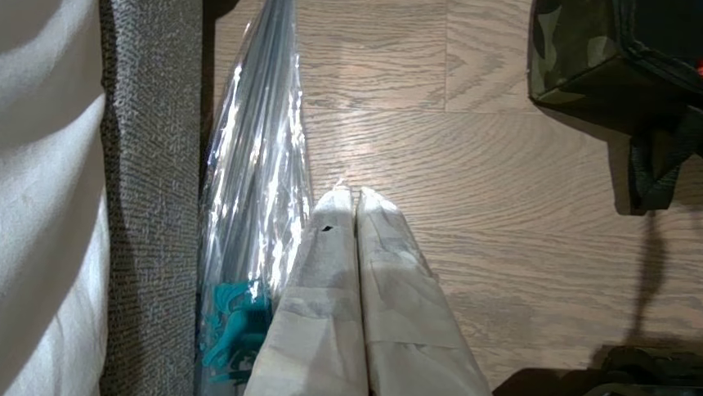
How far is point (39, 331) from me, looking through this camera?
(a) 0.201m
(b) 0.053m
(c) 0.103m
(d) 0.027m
a
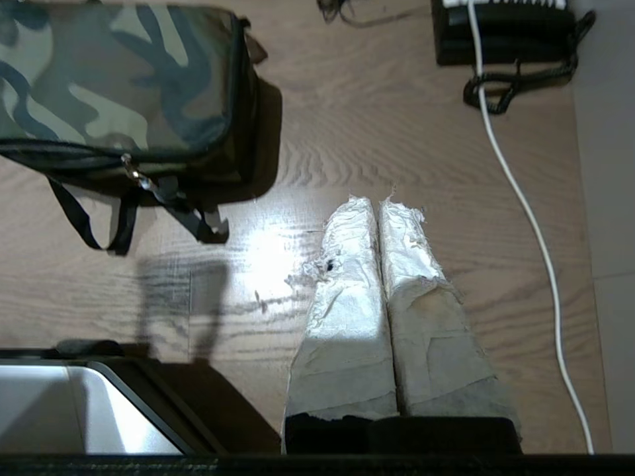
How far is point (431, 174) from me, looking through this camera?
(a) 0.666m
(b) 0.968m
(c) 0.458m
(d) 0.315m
a
